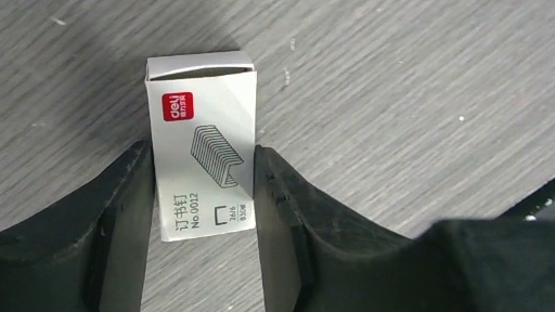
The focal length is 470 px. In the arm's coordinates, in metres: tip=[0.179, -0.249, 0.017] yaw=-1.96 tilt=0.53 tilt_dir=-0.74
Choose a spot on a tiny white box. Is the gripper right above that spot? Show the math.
Tiny white box: pixel (198, 83)
Going straight down, the gripper lands at: (200, 150)
Gap right in the image ≈ -0.002 m
Gap up in the image ≈ 0.027 m
Image right, in the arm's axes = (cos(yaw), sin(yaw)) = (cos(-1.96), sin(-1.96)) = (-0.379, -0.925)
Image up, in the arm's axes = (-sin(yaw), cos(yaw)) = (0.925, -0.379)
Move = gap right × image right + gap up × image up = -0.002 × (-0.379, -0.925) + 0.027 × (0.925, -0.379) = (0.026, -0.008) m
New position = tip + move = (0.179, -0.249) + (0.026, -0.008) = (0.205, -0.257) m
Distance to move = √(0.026² + (-0.008)²) = 0.027 m
Lined up (within 0.02 m)? 0.027 ≥ 0.02, so no
